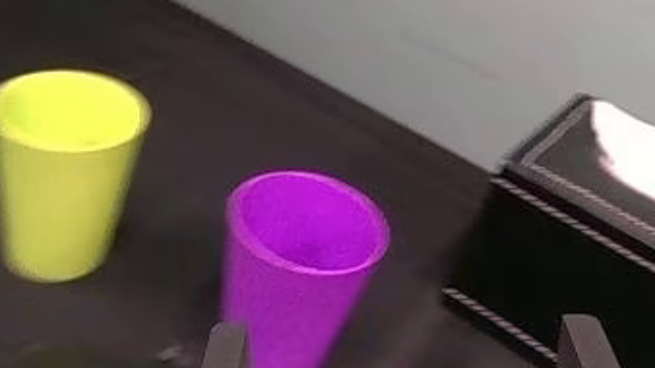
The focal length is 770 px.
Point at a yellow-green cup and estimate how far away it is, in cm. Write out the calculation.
Position in the image: (66, 128)
Endpoints: (61, 70), (88, 272)
Span in pixels = sqrt((88 - 61)**2 + (272 - 70)**2) = 204 px
Physical span ~ 9.5 cm
Depth = focal length * physical span / span in pixels = 770 * 9.5 / 204 = 35.9 cm
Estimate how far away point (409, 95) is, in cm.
85.7
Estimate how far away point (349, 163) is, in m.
0.502
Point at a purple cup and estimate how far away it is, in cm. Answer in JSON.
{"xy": [307, 239], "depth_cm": 34.7}
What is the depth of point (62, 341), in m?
0.323
